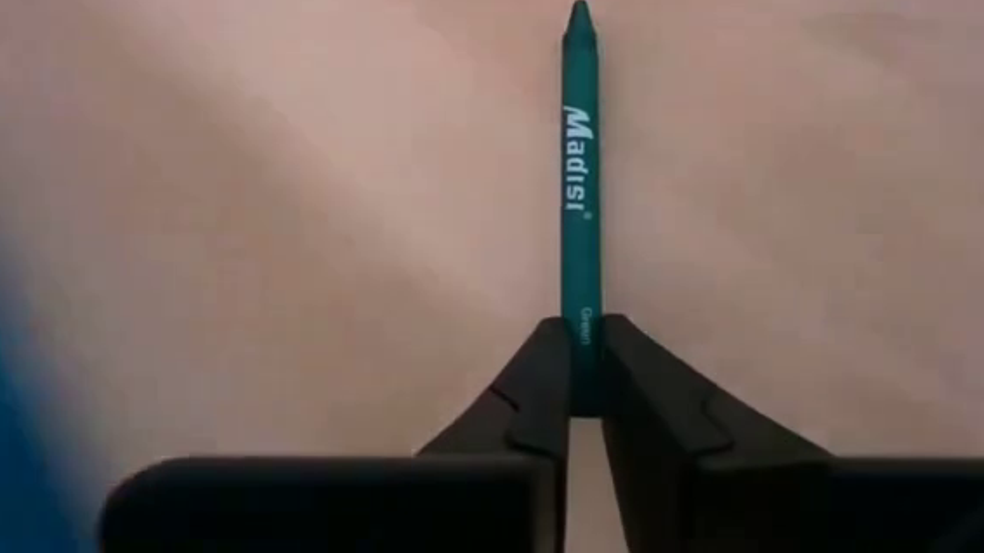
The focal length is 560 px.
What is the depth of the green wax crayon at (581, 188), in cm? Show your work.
True size ~ 8.5 cm
Edge pixels: (581, 0), (581, 413)
Apparent size = 413 - 0 = 413 px
Distance from the camera = focal length * true size / apparent size = 560 * 8.5 / 413 = 11.5 cm
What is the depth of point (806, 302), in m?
0.10
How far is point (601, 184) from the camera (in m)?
0.12
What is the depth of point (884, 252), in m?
0.10
